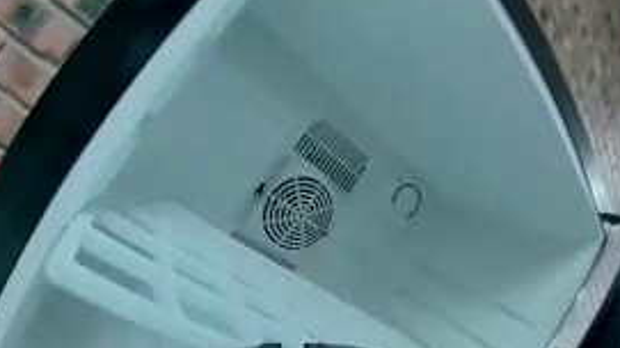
Side to side, the width of the round fan vent is about 7.7 cm.
The estimated depth of the round fan vent from the camera is 35.7 cm.
